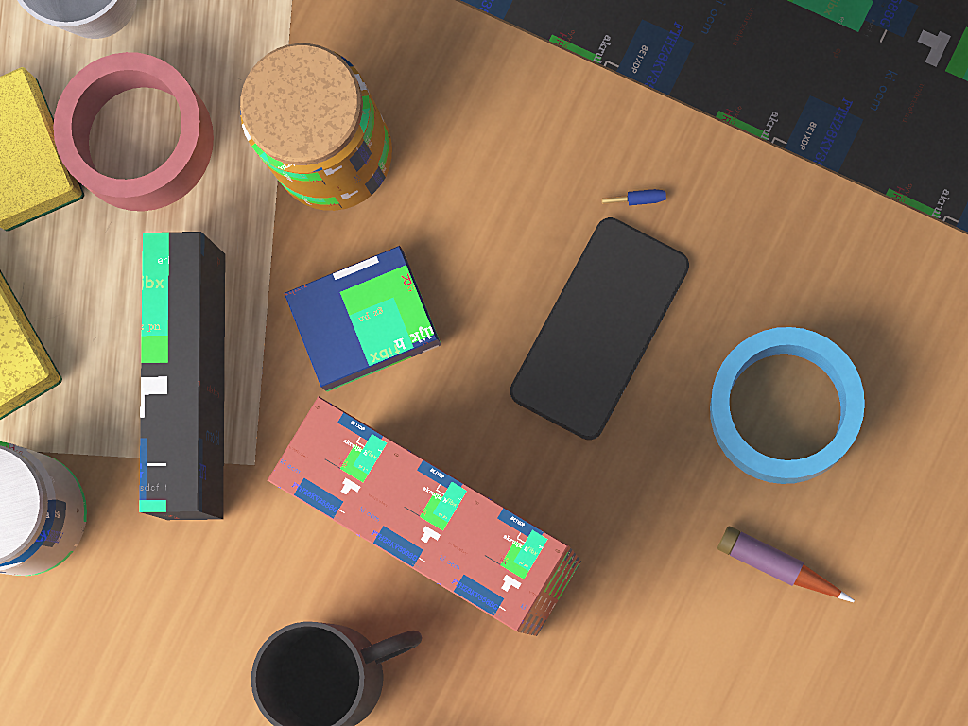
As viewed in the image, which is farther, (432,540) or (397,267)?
(397,267)

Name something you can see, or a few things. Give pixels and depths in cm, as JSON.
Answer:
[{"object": "marker", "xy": [775, 562], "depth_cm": 151.2}, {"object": "phone", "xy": [599, 328], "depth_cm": 155.1}]

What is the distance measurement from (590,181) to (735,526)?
0.26m

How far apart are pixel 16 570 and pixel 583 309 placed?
1.362 ft

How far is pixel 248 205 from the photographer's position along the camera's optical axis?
158.9cm

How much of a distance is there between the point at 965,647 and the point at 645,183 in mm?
377

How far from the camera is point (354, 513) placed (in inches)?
53.06

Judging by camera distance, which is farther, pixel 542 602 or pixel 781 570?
pixel 781 570

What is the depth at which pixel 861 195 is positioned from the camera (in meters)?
1.56

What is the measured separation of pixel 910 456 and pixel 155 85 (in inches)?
22.71

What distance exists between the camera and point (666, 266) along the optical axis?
1553 millimetres

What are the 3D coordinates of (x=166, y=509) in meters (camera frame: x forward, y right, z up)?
(1.479, -0.205, -0.095)

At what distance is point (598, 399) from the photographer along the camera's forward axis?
1.54 meters

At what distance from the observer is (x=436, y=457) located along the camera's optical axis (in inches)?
61.29

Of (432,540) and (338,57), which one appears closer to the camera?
(432,540)

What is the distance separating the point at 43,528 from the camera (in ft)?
4.86

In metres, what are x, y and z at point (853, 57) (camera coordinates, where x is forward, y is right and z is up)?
(2.265, 0.365, 0.302)

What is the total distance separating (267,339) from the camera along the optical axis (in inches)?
62.06
